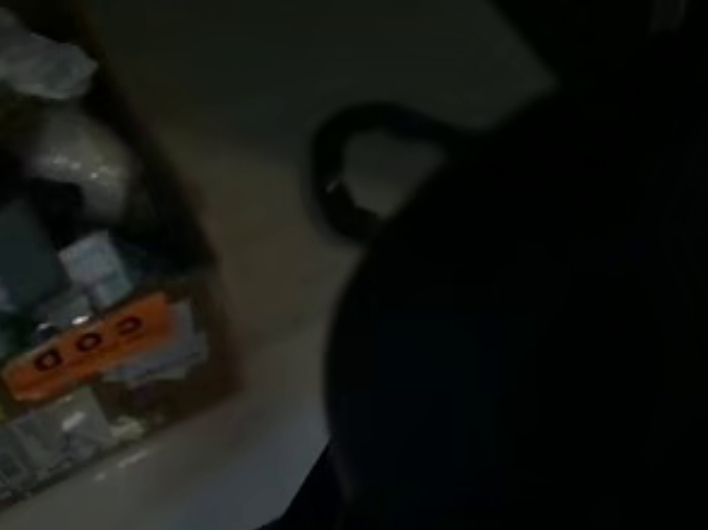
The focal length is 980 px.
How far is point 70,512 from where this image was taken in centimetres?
77.9

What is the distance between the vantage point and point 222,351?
0.769m

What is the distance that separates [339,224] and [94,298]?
0.253 metres

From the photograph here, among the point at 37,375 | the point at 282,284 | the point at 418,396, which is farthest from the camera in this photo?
the point at 282,284

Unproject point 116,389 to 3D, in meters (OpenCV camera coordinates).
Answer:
(-0.173, 0.090, 0.741)

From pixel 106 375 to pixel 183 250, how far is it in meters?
0.106

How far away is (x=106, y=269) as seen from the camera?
0.750m

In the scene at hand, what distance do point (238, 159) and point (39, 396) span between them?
345 millimetres

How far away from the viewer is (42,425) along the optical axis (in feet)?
2.384

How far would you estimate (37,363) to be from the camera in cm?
67.7

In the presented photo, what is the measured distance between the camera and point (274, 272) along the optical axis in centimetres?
89.1

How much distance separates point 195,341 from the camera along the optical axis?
74.4 cm

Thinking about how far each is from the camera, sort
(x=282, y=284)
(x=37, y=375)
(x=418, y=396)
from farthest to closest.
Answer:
(x=282, y=284) → (x=37, y=375) → (x=418, y=396)

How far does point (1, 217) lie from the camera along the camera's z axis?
73.7 cm

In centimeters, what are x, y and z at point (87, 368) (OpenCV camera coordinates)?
(-18.5, 7.1, 70.5)

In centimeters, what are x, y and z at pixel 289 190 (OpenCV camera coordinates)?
(-6.2, -7.2, 94.1)

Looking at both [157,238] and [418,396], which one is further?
[157,238]

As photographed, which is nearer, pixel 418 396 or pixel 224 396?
pixel 418 396

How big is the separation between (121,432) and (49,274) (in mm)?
137

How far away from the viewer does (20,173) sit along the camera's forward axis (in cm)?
76.4

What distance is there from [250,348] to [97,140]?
0.706 feet

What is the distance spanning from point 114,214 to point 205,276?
0.127 metres
